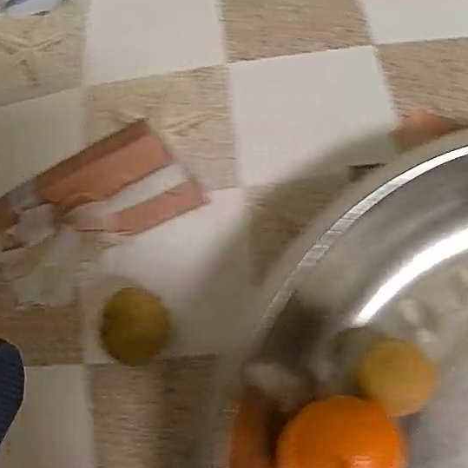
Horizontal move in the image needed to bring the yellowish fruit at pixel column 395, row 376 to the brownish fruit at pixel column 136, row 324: left.
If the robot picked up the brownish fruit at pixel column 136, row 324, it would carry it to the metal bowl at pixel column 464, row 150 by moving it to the right in the frame.
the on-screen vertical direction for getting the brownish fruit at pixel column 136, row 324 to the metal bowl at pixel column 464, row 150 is up
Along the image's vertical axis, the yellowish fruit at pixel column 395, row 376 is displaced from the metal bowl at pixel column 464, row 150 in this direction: down.
